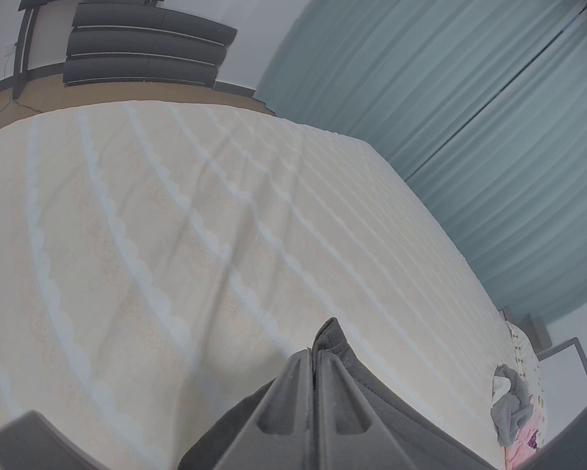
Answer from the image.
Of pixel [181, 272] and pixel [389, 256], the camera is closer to pixel [181, 272].
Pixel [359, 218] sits 421 mm from the camera.
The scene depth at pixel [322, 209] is 366 mm.
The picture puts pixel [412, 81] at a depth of 1080 mm.
